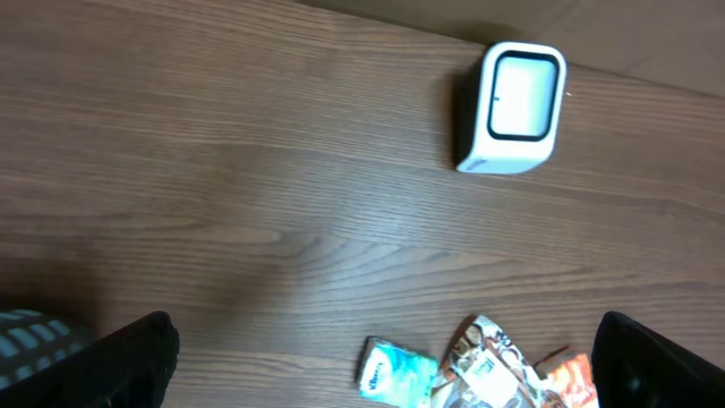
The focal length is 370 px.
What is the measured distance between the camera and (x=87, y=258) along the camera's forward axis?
348 mm

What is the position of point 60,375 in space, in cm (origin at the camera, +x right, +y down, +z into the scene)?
(-5.3, 3.0, 6.4)

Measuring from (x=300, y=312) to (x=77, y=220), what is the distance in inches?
9.15

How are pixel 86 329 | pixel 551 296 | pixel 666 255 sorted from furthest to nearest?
1. pixel 666 255
2. pixel 551 296
3. pixel 86 329

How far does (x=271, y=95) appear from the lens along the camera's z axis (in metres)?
0.394

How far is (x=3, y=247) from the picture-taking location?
33.6cm

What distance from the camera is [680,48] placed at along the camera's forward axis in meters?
0.416

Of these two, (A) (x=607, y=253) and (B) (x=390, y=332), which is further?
(A) (x=607, y=253)

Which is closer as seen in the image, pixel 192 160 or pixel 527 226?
pixel 192 160

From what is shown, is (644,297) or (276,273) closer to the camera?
(276,273)

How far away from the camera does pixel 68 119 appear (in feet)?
1.166

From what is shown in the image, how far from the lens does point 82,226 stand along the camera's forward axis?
1.146ft

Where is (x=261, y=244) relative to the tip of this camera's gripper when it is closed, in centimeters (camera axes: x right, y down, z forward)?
(-10.5, 0.6, 28.3)

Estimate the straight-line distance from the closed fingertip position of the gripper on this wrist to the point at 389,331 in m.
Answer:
0.318

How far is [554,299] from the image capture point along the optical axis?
1.426 ft

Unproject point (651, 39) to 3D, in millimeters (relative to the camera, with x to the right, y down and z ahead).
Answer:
(321, -186, 407)

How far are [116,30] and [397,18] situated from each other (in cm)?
29.7

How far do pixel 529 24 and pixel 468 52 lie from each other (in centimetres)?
7.1

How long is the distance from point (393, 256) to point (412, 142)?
131mm

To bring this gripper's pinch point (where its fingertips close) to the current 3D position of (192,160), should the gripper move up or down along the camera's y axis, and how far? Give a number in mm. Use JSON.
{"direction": "up", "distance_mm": 80}

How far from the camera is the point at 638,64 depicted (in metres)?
0.456

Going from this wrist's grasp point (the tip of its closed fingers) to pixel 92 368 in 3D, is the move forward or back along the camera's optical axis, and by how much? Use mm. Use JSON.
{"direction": "back", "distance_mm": 27}

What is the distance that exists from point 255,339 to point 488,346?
24.2 cm

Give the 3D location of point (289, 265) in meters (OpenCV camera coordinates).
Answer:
(-0.078, 0.062, 0.382)

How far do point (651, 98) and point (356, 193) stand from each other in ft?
1.389

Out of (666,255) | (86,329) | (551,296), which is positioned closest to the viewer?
(86,329)

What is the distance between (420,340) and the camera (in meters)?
0.401
